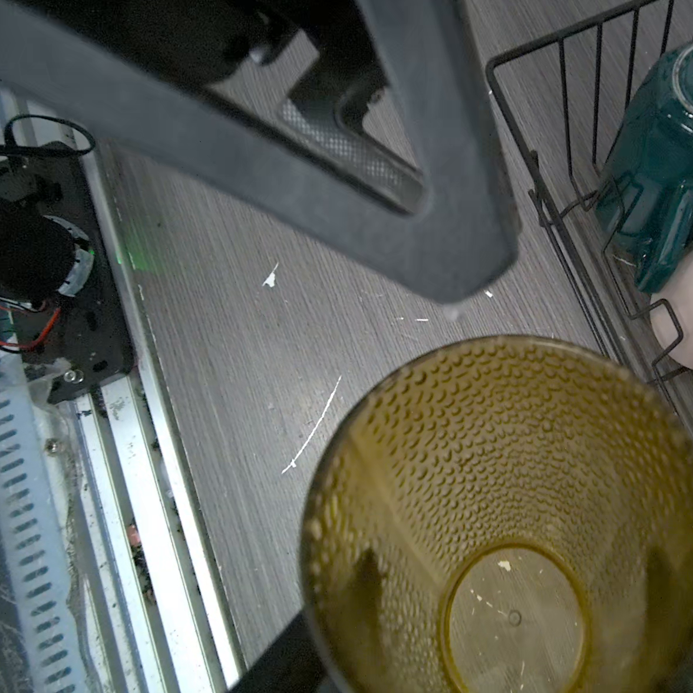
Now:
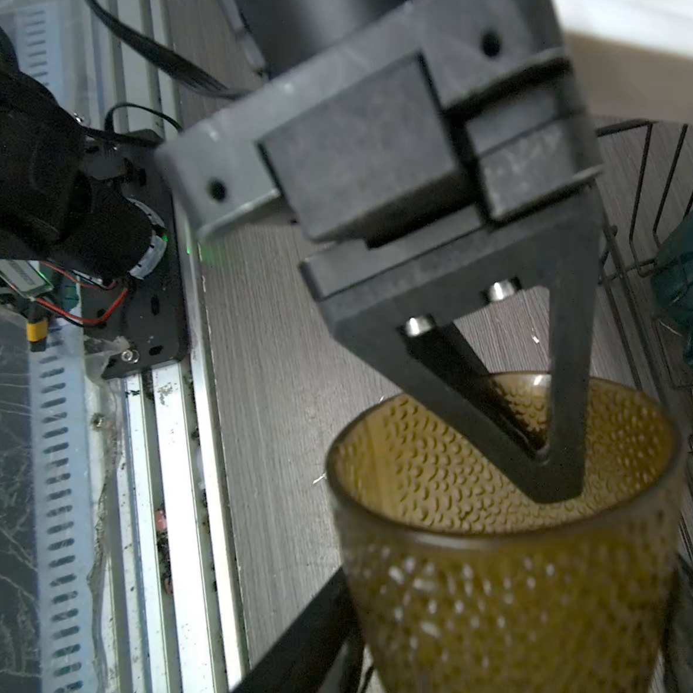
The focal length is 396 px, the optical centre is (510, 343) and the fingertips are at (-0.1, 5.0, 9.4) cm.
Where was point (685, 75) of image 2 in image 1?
out of view
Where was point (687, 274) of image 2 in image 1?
[624, 195]
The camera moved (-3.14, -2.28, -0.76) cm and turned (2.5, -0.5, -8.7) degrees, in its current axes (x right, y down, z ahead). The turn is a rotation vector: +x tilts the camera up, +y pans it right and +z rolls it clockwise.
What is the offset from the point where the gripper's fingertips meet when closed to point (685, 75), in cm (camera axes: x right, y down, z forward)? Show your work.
Match in image 1: out of view, so can't triangulate
Estimated depth ≈ 8.1 cm
Right of the camera ≈ 3.6 cm
Down from the camera ≈ -5.1 cm
Offset = (right, down, depth) - fingertips = (3.6, -5.1, 8.1) - (-0.1, 5.0, 9.4) = (3.7, -10.1, -1.3) cm
Is that point where the fingertips would close? no
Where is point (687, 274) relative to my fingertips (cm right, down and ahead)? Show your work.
Match in image 1: (624, 195)
Lens distortion: small, but non-square pixels can throw off triangulation
Estimated depth ≈ 26.4 cm
Right of the camera ≈ 11.9 cm
Down from the camera ≈ -4.4 cm
Offset = (right, down, depth) - fingertips = (11.9, -4.4, 26.4) - (-0.1, 5.0, 9.4) = (12.0, -9.4, 17.0) cm
Is that point where the fingertips would close? no
